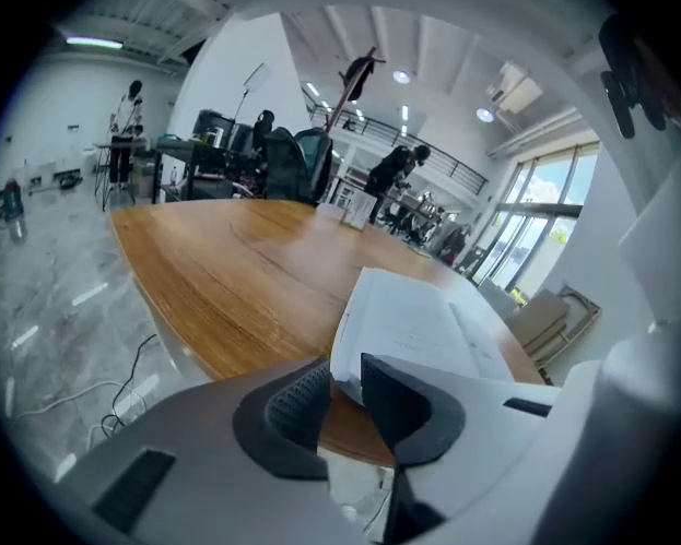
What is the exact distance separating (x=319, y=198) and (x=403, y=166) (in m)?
1.461

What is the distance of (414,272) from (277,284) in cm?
39.8

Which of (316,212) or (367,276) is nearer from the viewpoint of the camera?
(367,276)

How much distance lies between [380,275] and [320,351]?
199 mm

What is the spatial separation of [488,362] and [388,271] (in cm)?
26.1

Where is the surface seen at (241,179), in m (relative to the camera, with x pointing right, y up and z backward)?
(-0.782, 0.728, -1.090)

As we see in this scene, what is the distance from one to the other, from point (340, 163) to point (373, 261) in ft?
19.944

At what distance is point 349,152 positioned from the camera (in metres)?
4.935

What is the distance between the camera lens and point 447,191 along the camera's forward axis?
4.494 m

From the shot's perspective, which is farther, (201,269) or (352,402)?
(201,269)

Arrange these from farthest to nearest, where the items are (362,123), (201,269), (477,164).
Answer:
(362,123), (477,164), (201,269)

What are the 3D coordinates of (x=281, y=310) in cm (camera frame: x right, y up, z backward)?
(-5.7, -3.7, -15.4)

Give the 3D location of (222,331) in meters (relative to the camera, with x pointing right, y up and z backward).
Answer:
(-0.092, -0.046, -0.110)

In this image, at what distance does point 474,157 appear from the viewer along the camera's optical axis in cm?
367.8

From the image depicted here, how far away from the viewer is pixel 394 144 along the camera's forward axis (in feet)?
14.725

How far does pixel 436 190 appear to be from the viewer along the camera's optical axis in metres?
4.633

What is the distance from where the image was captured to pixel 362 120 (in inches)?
177.18

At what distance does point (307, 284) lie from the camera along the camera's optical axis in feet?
0.669

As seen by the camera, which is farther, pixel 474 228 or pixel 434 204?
pixel 474 228

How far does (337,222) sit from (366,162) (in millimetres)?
5663

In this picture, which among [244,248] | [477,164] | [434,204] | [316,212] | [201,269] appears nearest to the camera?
[201,269]

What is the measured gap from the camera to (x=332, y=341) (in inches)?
5.83

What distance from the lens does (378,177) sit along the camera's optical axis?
185.5cm
